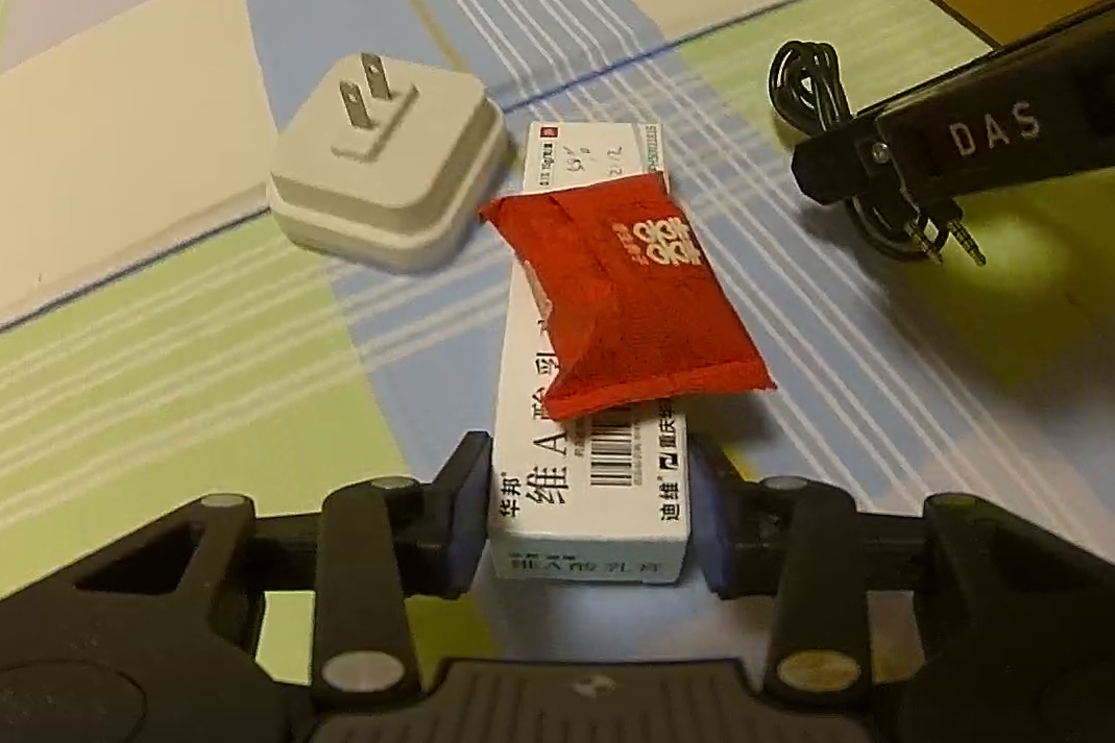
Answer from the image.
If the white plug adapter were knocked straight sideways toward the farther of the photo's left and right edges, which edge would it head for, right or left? right
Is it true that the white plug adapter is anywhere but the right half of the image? yes
